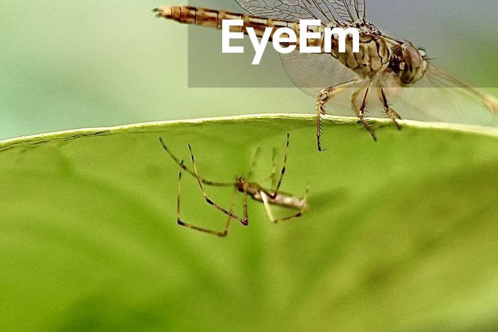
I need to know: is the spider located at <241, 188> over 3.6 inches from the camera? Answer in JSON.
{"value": true}
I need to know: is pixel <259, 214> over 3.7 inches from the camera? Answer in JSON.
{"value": true}
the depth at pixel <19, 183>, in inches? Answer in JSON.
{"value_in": 5.2}
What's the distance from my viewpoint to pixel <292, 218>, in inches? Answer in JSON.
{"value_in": 5.6}
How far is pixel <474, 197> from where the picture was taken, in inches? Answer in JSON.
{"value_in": 5.3}
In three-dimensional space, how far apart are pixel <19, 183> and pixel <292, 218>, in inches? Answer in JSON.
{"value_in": 1.2}
